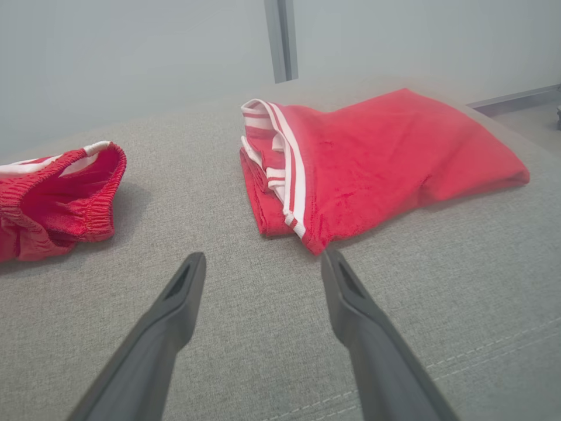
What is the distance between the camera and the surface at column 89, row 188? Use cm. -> 21.6 cm
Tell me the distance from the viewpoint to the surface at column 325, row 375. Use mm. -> 157 mm
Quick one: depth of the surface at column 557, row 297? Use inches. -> 7.3 in
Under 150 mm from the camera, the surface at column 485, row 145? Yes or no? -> no
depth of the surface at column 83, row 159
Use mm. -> 225 mm
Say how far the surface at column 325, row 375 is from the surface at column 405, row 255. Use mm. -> 99 mm
